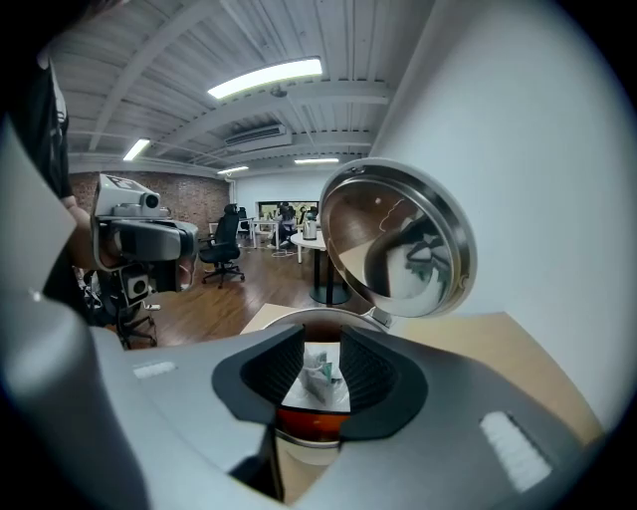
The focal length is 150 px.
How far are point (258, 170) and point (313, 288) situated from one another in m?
4.420

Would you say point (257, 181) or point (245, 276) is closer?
point (245, 276)

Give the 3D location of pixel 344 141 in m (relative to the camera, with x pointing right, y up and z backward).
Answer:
(0.579, 2.576, -2.991)

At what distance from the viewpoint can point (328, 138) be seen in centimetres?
302.2

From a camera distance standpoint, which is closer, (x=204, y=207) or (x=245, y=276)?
(x=245, y=276)

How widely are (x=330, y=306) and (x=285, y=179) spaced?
4420 mm

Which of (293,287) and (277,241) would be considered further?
(277,241)

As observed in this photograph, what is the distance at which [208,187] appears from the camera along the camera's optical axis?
4.481 metres

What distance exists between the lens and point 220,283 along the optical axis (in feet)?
6.815

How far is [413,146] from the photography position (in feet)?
4.094

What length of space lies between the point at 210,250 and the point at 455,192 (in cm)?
285.1

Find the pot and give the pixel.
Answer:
(310,424)

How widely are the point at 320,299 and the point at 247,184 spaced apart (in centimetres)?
506.9

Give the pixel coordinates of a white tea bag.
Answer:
(320, 377)

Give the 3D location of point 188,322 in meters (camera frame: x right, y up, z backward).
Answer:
(-1.517, -0.797, -1.321)

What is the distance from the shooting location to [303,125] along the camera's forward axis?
8.348 ft

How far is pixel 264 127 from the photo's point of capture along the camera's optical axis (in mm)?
2604

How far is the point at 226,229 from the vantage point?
2.032m

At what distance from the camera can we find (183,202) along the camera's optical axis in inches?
145.60

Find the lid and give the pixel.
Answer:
[398,245]
